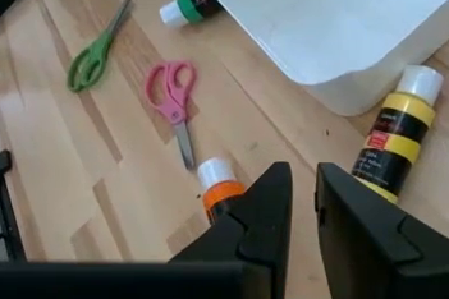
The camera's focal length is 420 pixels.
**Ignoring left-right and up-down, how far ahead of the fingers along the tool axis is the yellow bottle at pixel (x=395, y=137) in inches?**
I'd say 5.7in.

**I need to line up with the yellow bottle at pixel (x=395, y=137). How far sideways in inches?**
About 2.8in to the right, I think.

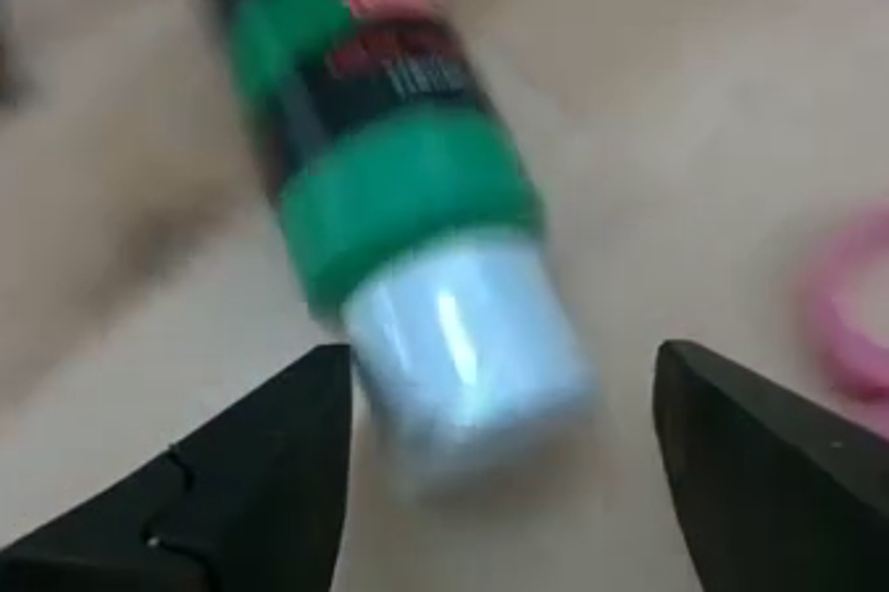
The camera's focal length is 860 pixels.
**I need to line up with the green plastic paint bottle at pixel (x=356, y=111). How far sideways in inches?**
About 0.8in to the left, I think.

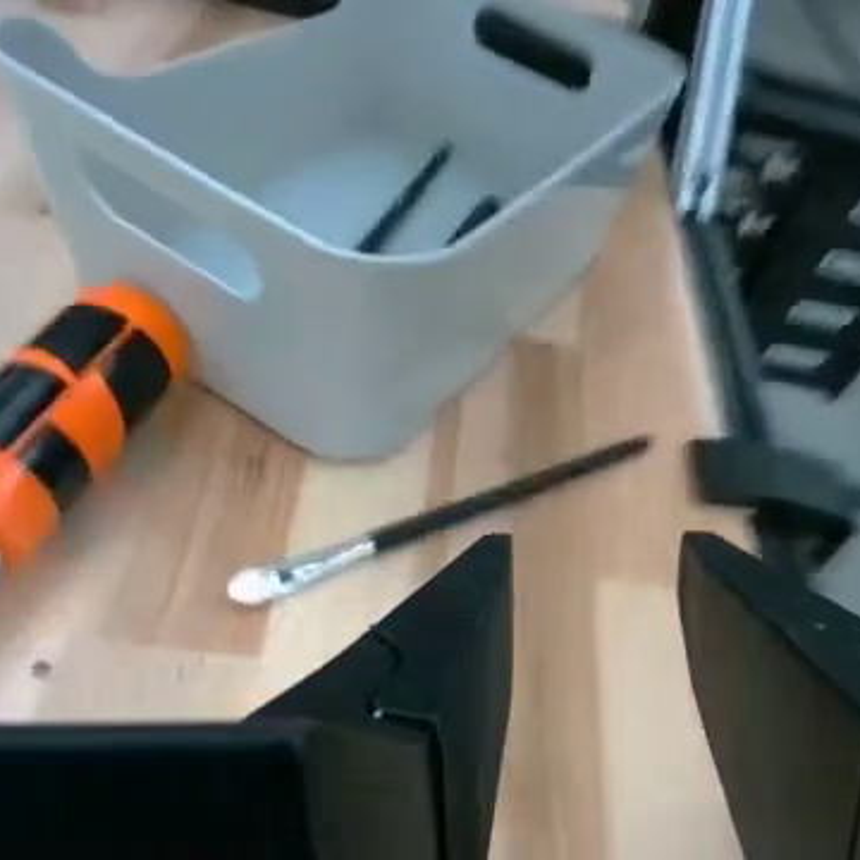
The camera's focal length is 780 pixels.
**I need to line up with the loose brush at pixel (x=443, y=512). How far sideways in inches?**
About 1.5in to the left, I think.

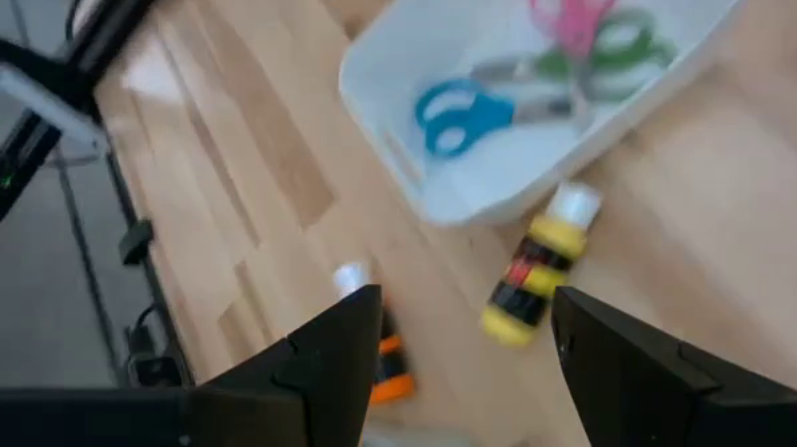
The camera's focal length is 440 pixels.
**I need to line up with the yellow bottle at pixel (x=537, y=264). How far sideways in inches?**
About 2.1in to the right, I think.

